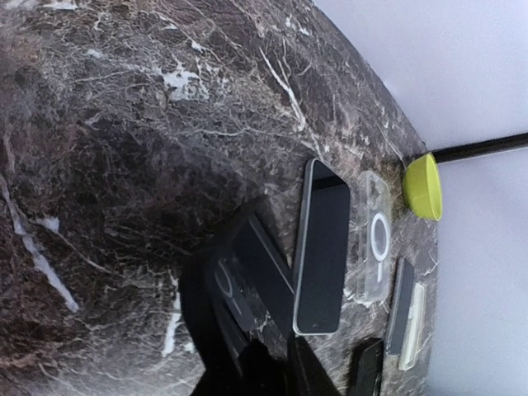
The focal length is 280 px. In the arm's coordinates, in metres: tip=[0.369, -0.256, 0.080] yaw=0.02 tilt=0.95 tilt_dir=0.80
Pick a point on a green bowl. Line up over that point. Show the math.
Green bowl: pixel (422, 189)
Where the gripper would land: (174, 317)
Offset right in the image ≈ 0.371 m
Offset up in the image ≈ 0.118 m
Image right, in the arm's axes = (cos(yaw), sin(yaw)) = (cos(0.02), sin(0.02)) = (1.000, 0.020)
Image up, in the arm's axes = (-sin(yaw), cos(yaw)) = (-0.020, 1.000)
Move = offset right × image right + offset up × image up = 0.371 × (1.000, 0.020) + 0.118 × (-0.020, 1.000) = (0.369, 0.125) m
New position = tip + move = (0.369, -0.256) + (0.369, 0.125) = (0.738, -0.131) m
Length of the move = √(0.369² + 0.125²) = 0.390 m
Lined up already (within 0.02 m)? 0.390 ≥ 0.02, so no
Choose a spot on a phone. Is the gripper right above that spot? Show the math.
Phone: pixel (319, 267)
Where the gripper would land: (174, 317)
Offset right in the image ≈ 0.123 m
Offset up in the image ≈ 0.023 m
Image right, in the arm's axes = (cos(yaw), sin(yaw)) = (cos(0.02), sin(0.02)) = (1.000, 0.020)
Image up, in the arm's axes = (-sin(yaw), cos(yaw)) = (-0.020, 1.000)
Move = offset right × image right + offset up × image up = 0.123 × (1.000, 0.020) + 0.023 × (-0.020, 1.000) = (0.123, 0.025) m
New position = tip + move = (0.369, -0.256) + (0.123, 0.025) = (0.492, -0.231) m
Length of the move = √(0.123² + 0.025²) = 0.126 m
Lined up (within 0.02 m)? 0.126 ≥ 0.02, so no
